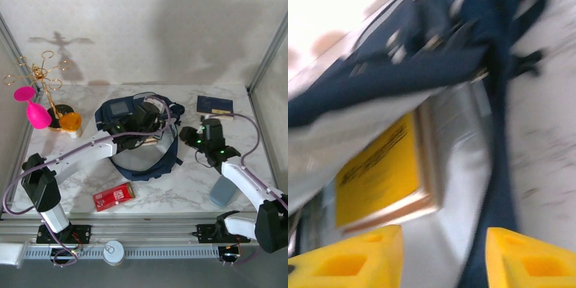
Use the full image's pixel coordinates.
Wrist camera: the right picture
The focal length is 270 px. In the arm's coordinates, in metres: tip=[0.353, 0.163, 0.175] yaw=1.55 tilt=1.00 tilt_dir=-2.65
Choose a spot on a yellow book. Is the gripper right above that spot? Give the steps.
Yellow book: pixel (379, 169)
Where the gripper would land: (569, 244)
Error right in the picture ~ -0.179 m
Error up in the picture ~ 0.079 m
Picture right, in the arm's axes = (cos(yaw), sin(yaw)) = (cos(1.55), sin(1.55)) = (0.021, 1.000)
Picture up, in the arm's axes = (-sin(yaw), cos(yaw)) = (-1.000, 0.021)
Move = error right * picture right + error up * picture up = -0.179 * (0.021, 1.000) + 0.079 * (-1.000, 0.021) = (-0.083, -0.177) m
Goal = tip + move = (0.353, 0.163) + (-0.083, -0.177) = (0.270, -0.014) m
Distance to move = sqrt((-0.083)**2 + (-0.177)**2) = 0.195 m
Lined up (within 0.02 m)? 0.195 >= 0.02, so no
